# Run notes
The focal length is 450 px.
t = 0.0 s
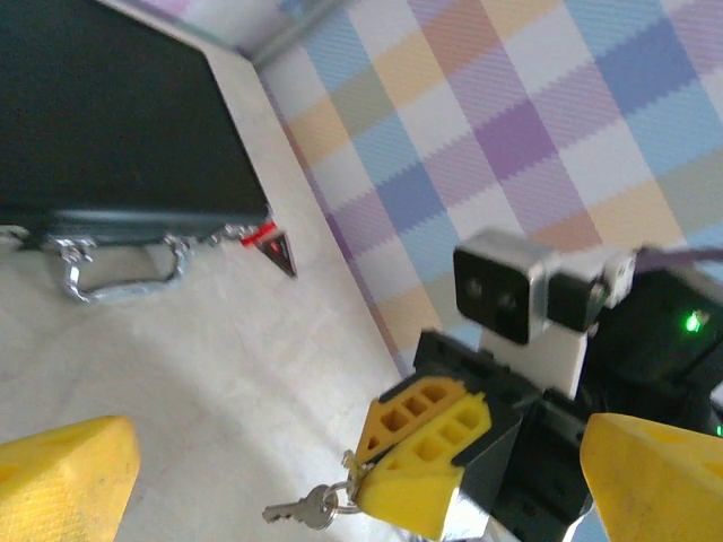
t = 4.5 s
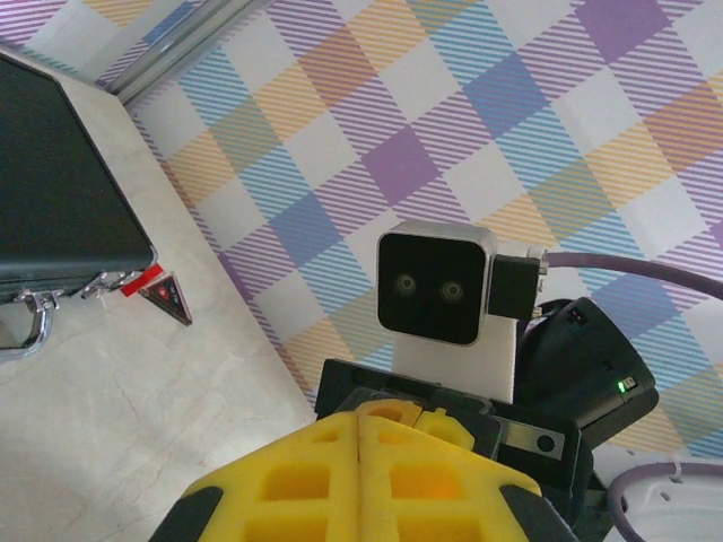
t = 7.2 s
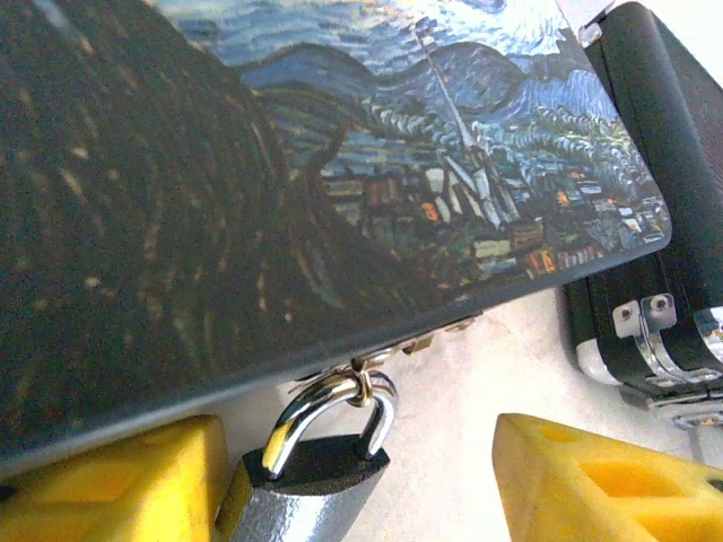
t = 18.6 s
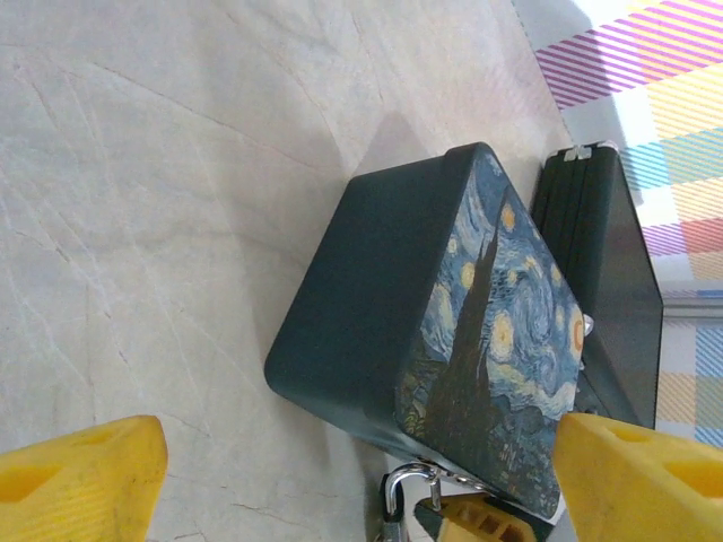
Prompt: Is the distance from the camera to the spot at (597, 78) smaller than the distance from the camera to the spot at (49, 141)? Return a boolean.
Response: False

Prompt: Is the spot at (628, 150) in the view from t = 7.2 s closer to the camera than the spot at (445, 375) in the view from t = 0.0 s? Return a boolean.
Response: True

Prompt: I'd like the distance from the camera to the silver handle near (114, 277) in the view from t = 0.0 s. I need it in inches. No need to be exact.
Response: 14 inches

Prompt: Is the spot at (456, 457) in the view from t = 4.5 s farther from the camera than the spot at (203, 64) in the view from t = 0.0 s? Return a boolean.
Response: False

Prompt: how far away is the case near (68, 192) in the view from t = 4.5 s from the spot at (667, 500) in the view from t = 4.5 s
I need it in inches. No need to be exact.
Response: 19 inches

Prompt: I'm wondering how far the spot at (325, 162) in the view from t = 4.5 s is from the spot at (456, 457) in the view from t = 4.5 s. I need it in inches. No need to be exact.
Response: 25 inches

